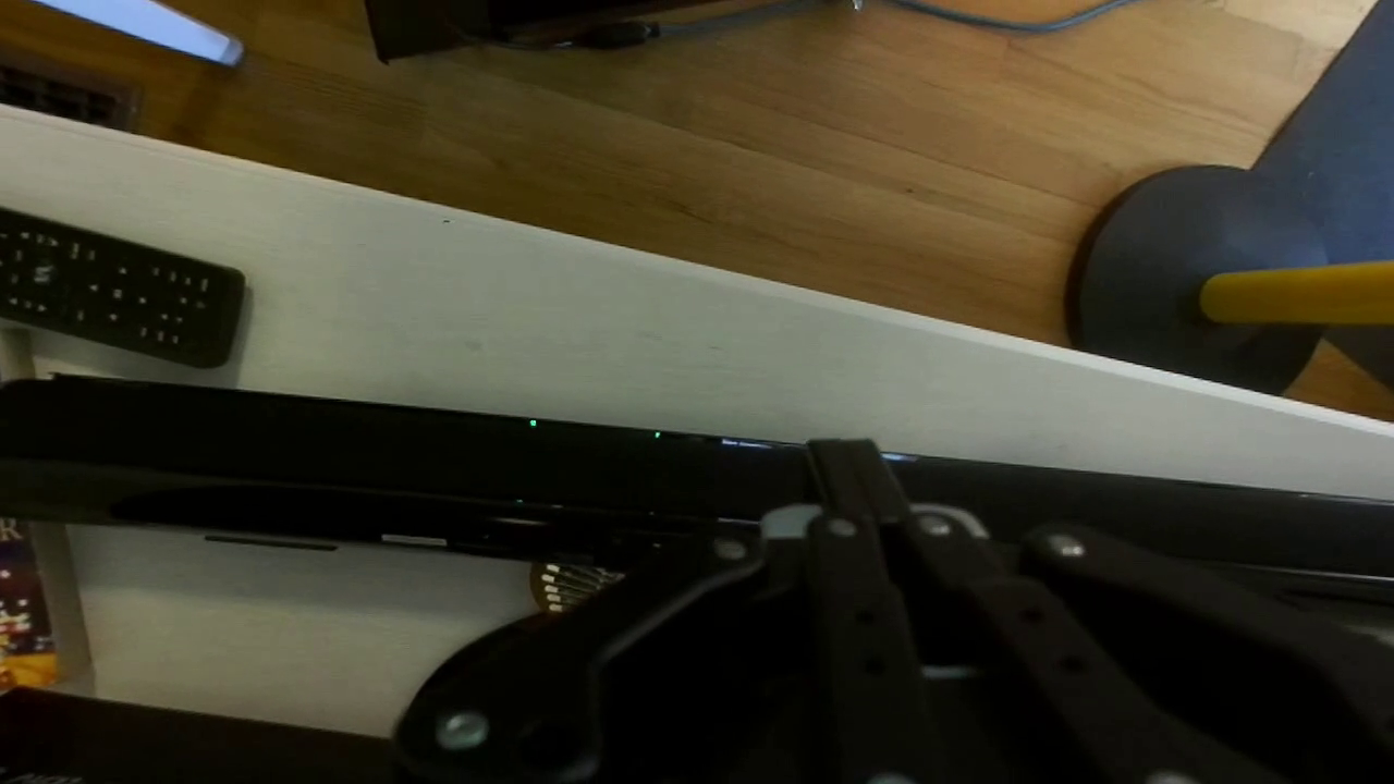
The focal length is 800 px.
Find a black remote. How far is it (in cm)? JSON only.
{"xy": [119, 289], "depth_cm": 41.3}
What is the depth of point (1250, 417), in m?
0.461
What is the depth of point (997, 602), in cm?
10.0
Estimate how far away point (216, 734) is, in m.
0.412
